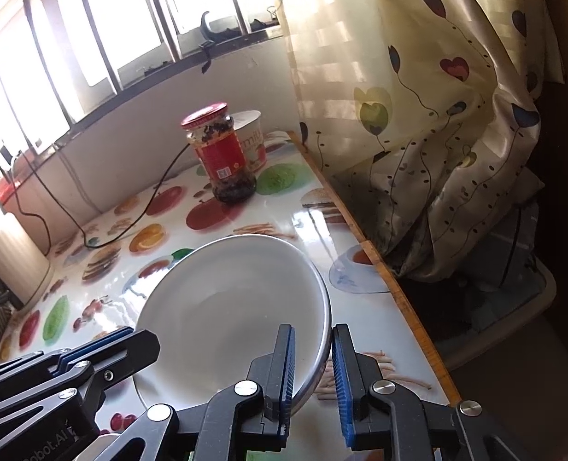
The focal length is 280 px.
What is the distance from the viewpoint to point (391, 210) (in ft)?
1.42

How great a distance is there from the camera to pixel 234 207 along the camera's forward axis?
15.54 inches

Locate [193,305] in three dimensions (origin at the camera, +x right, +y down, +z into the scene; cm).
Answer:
(-5.7, 4.5, 16.5)

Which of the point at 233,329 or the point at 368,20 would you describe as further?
the point at 368,20

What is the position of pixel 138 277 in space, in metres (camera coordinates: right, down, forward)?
(-0.198, 0.058, 0.345)

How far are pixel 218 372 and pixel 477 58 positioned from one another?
0.50m

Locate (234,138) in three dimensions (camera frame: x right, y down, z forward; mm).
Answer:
(-67, -123, 360)

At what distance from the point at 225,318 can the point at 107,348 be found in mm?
74

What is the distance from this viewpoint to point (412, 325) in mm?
188

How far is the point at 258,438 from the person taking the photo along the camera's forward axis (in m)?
0.06

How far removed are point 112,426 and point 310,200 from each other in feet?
1.11

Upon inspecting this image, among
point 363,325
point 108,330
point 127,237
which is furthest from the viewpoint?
point 127,237

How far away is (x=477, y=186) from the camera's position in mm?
332

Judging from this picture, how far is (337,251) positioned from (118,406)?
27.2cm

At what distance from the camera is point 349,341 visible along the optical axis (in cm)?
10.1

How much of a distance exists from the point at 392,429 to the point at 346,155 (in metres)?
0.45

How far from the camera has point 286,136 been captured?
0.55 metres

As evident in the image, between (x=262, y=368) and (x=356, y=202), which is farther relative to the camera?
(x=356, y=202)

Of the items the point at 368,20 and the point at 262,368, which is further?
the point at 368,20

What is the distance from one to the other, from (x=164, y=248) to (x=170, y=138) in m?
0.29

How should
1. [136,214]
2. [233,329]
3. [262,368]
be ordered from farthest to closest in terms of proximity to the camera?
1. [136,214]
2. [233,329]
3. [262,368]

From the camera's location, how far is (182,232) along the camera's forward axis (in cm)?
39.1

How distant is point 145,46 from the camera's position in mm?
499
